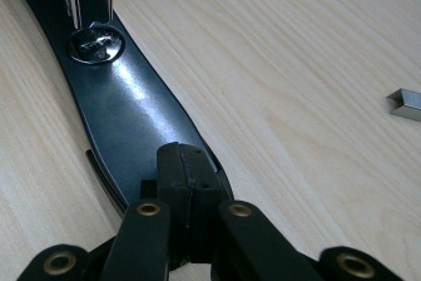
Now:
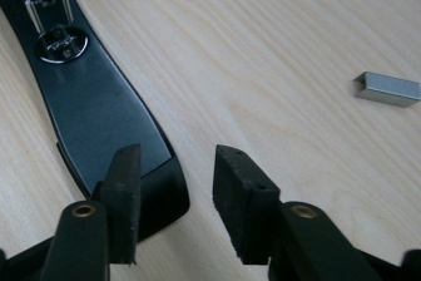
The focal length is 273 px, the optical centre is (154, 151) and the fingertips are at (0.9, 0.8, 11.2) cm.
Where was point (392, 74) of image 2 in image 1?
out of view
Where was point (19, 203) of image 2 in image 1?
[42, 219]
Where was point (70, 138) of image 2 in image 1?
[105, 144]
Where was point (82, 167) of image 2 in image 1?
[118, 177]
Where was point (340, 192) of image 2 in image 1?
[387, 212]
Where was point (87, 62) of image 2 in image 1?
[121, 64]
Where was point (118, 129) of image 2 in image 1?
[157, 137]
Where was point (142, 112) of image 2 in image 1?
[183, 119]
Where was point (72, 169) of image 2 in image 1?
[106, 179]
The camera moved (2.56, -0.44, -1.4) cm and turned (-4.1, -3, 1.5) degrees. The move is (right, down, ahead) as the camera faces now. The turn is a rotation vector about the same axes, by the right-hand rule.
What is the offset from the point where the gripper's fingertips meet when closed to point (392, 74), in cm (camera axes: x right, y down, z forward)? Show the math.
Same point in image 1: out of view, so can't triangulate
Depth ~ 17.5 cm
Right of the camera ~ 15.4 cm
Down from the camera ~ -5.0 cm
Offset = (right, down, depth) - fingertips = (15.4, -5.0, 17.5) - (0.9, 0.8, 11.2) = (14.5, -5.8, 6.3) cm
Is that point where the fingertips would close? no
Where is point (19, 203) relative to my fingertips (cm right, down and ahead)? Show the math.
Same point in image 1: (42, 219)
Lens distortion: small
Corrected for the turn = (42, 219) rotated by (4.1, 3, -1.5) degrees = (61, 200)
Parallax in x = 61 - 19 = 42 px
Pixels from centre = 61 - 154 = -93 px
Depth = (focal length * move right - pixels from centre * move ahead) / parallax = (273 * 2.56 - (-93) * (-1.4)) / 42 = (698.88 - 130.2) / 42 = 568.68 / 42 = 13.5 cm
Right of the camera = (x - centre x) * depth / focal length = (19 - 154) * 13.5 / 273 = -6.7 cm
Down from the camera = (y - centre y) * depth / focal length = (203 - 151) * 13.5 / 273 = 2.6 cm
Offset = (right, down, depth) - fingertips = (-6.7, 2.6, 13.5) - (0.9, 0.8, 11.2) = (-7.6, 1.8, 2.3) cm
Is that point where the fingertips would close? no
